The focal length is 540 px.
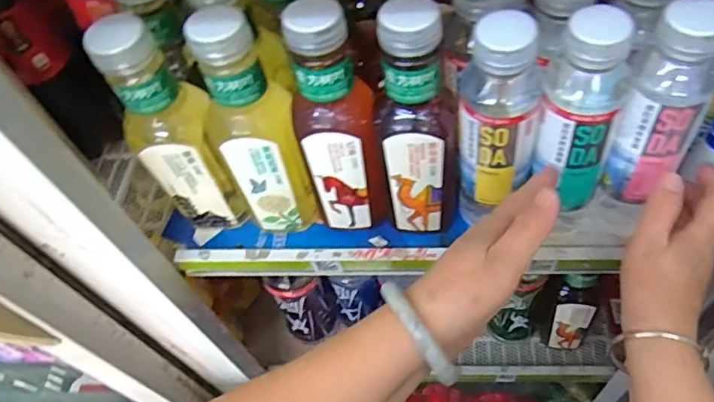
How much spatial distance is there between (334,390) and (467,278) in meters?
0.099

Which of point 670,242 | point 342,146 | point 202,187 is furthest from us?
point 202,187

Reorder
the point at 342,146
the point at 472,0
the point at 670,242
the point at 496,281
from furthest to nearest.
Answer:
the point at 342,146 > the point at 472,0 > the point at 670,242 > the point at 496,281

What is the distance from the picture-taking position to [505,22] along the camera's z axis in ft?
1.115

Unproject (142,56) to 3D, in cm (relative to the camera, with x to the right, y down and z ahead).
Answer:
(-13.9, -9.4, 37.9)

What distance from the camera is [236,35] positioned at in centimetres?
37.4

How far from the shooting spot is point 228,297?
779 mm

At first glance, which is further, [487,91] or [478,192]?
[478,192]

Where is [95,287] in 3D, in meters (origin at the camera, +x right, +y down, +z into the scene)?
(-0.215, 0.073, 0.468)

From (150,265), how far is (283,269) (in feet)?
0.423

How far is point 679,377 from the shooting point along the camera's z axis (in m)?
0.306

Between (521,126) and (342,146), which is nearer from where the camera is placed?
(521,126)

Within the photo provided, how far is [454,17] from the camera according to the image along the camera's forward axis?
1.319ft

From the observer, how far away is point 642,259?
0.345 meters

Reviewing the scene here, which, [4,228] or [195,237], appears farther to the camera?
[195,237]

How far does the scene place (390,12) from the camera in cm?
35.2

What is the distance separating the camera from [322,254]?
0.474m

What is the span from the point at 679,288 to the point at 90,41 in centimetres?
41.1

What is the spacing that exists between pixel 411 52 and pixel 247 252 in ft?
0.756

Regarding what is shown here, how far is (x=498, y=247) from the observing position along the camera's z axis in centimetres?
30.9

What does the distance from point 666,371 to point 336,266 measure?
0.900ft

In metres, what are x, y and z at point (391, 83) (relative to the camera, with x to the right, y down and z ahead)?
(0.025, -0.078, 0.373)

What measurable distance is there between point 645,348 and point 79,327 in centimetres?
42.9
